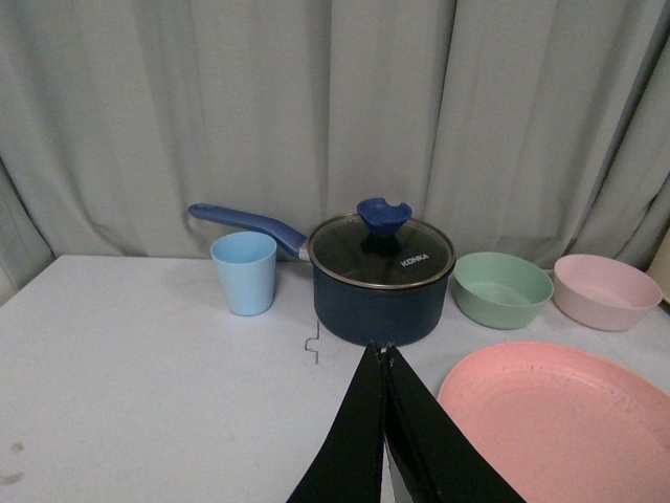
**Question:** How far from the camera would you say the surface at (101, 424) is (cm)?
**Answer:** 38.5

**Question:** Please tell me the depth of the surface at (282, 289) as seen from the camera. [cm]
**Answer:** 56.9

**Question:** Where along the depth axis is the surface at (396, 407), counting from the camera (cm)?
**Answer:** 7.8

